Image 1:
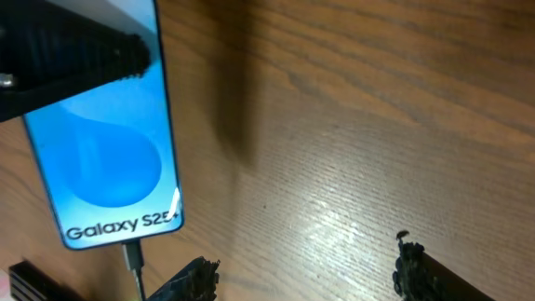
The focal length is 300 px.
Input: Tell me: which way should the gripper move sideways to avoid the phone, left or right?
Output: Right.
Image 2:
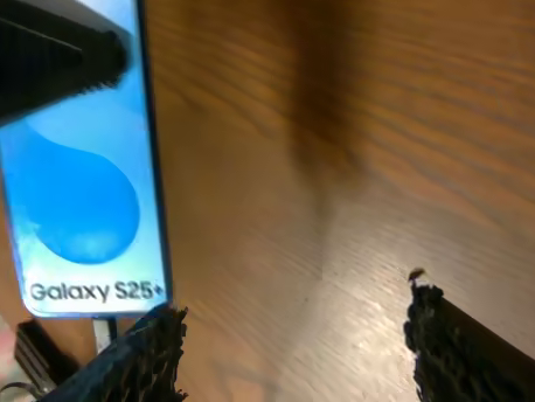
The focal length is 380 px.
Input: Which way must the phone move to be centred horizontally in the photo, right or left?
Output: Right.
